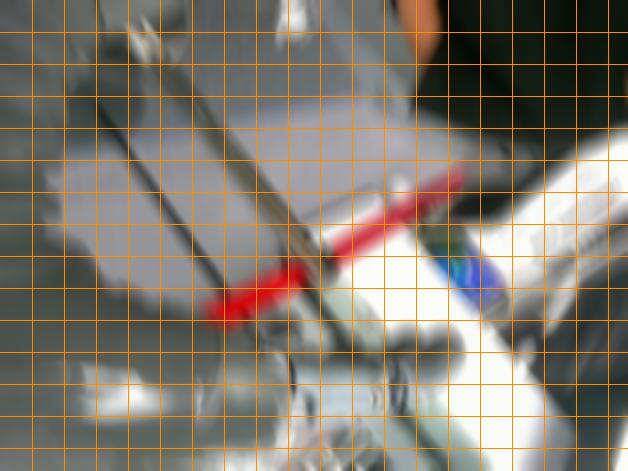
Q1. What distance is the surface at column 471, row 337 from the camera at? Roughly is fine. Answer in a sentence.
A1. It's 354 centimeters away.

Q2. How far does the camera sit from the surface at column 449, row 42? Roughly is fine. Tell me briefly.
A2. Close to 74 centimeters.

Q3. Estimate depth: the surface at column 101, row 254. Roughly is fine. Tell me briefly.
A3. Close to 194 centimeters.

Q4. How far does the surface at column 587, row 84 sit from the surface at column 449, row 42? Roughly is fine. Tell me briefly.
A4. approx 24 centimeters

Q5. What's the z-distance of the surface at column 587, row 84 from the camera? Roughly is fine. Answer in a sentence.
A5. I'd estimate 63 centimeters.

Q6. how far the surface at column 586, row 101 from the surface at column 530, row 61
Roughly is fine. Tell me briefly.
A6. About 11 centimeters, straight-line.

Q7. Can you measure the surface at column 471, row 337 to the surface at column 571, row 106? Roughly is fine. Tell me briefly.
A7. Roughly 322 centimeters in a straight line.

